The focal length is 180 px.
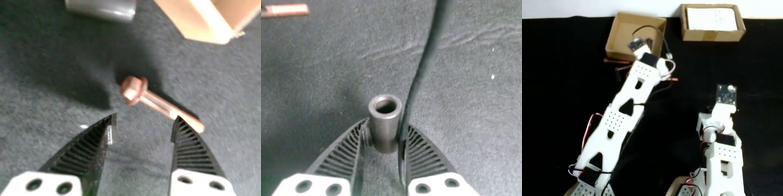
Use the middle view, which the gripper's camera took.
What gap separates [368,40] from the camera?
189mm

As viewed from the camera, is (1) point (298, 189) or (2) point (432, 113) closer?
(1) point (298, 189)

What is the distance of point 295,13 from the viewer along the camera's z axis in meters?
0.19

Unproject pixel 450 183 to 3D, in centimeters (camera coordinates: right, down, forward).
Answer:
(2.6, 3.7, 7.8)

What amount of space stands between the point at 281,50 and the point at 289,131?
81mm

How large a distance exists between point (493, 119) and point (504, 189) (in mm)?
60

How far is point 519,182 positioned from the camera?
6.34 inches

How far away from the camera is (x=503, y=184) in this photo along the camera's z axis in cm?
16.1

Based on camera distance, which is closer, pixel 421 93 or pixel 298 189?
pixel 298 189

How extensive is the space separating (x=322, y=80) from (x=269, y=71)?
0.172 feet

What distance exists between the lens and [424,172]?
0.09 metres

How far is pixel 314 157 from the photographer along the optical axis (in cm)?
16.3

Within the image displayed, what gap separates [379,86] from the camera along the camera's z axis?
0.583 feet

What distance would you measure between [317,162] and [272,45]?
156 millimetres

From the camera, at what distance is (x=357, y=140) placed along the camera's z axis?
0.10 meters

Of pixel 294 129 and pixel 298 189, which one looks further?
pixel 294 129

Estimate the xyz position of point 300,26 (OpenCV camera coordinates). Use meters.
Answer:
(-0.092, -0.071, 0.192)

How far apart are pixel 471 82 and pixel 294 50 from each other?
0.580 ft

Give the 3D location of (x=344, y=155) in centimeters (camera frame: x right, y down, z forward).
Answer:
(-2.2, 3.0, 9.2)

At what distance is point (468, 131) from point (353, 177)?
4.93 inches

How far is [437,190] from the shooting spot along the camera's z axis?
7.3 cm
